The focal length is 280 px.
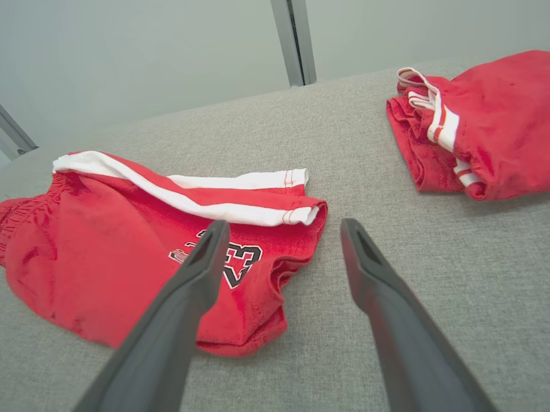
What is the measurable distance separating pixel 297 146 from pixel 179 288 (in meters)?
0.23

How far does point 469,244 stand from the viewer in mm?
173

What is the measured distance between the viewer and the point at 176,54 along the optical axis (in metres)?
0.76

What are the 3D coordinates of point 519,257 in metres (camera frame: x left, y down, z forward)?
(-0.141, 0.030, 0.160)

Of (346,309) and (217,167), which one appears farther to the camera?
(217,167)

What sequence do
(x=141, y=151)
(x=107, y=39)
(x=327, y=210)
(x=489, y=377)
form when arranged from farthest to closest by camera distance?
(x=107, y=39) > (x=141, y=151) > (x=327, y=210) > (x=489, y=377)

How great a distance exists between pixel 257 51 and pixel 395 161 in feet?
2.08

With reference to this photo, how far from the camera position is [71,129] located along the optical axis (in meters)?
0.97

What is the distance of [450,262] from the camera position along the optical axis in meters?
0.17

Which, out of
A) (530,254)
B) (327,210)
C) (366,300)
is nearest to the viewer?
(366,300)

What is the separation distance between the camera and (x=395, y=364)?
6.3 cm

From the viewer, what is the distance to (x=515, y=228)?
0.566 ft

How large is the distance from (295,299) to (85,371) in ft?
0.49

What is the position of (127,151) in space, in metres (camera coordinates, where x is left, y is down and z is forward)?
(0.204, -0.076, 0.388)

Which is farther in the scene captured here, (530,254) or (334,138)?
(334,138)

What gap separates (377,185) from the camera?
0.22m

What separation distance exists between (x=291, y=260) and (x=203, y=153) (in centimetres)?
20.6

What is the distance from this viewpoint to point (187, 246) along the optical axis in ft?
0.71

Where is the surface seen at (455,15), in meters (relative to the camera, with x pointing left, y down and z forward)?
(-0.409, -0.431, 0.621)

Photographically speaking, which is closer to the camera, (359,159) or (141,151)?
(359,159)

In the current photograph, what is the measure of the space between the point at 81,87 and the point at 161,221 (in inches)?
34.85

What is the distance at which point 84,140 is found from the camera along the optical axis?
484mm

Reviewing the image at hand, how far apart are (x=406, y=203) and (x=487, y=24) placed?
27.78 inches
